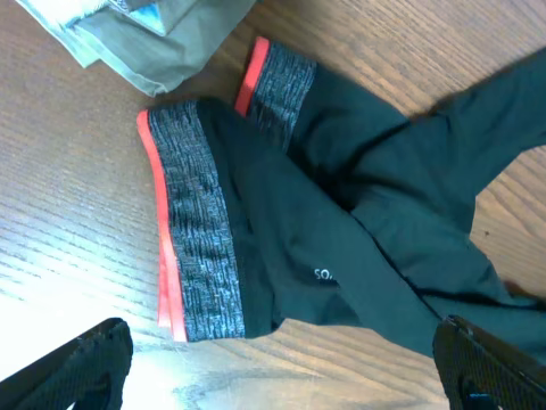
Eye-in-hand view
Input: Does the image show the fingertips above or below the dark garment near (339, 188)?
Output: In the image, the fingertips are below the dark garment near (339, 188).
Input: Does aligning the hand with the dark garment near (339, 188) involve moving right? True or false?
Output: true
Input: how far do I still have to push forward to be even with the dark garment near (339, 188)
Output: Along the tool axis, the dark garment near (339, 188) sits beyond the tool tip by 18.0 cm.
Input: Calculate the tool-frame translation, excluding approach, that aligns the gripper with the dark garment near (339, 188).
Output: To center the dark garment near (339, 188) on the tool axis, the gripper moves 4.0 cm to the right and 3.7 cm down.
